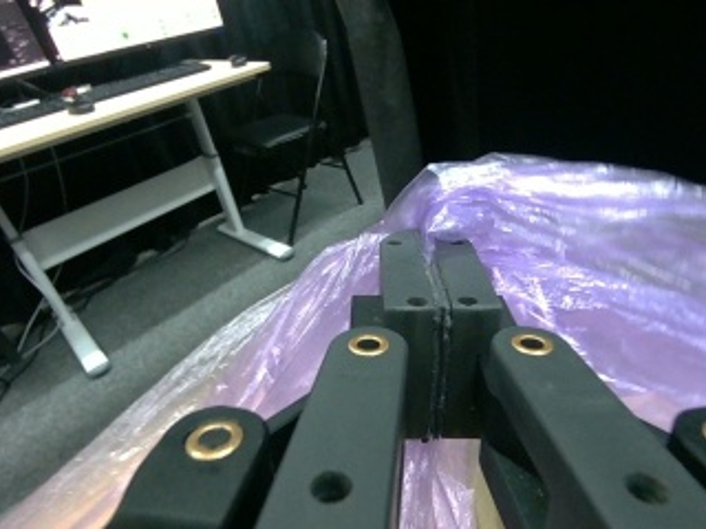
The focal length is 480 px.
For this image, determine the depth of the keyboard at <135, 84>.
5.2 feet
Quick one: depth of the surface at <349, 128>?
8.8 feet
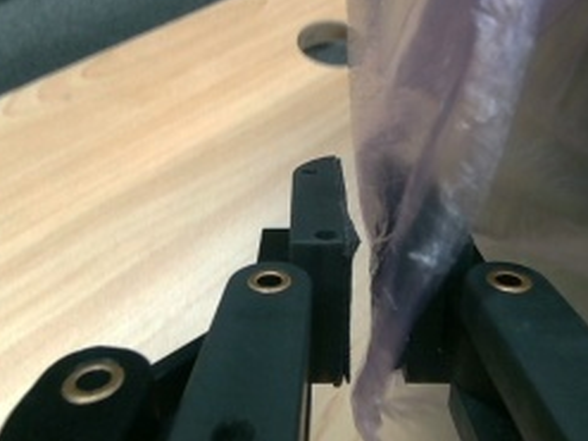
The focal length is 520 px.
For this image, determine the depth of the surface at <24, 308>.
0.7 feet
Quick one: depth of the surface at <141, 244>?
0.8 feet
